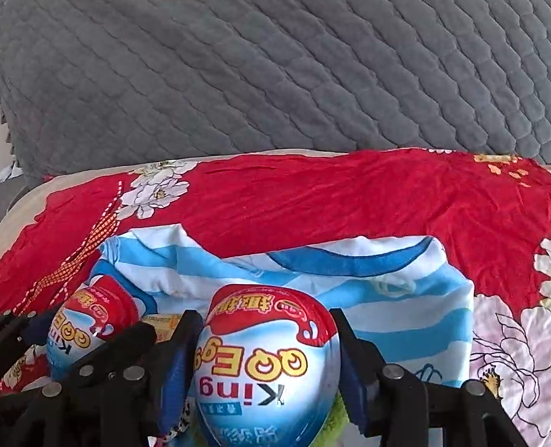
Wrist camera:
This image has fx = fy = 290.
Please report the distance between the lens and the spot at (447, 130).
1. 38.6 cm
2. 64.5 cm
1
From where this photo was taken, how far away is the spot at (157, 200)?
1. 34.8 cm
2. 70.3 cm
1
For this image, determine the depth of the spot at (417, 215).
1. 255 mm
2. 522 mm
1
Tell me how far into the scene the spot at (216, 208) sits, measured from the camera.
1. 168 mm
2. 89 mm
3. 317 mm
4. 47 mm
3
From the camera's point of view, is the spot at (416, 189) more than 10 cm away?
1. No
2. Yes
2
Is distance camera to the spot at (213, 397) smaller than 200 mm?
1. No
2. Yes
2
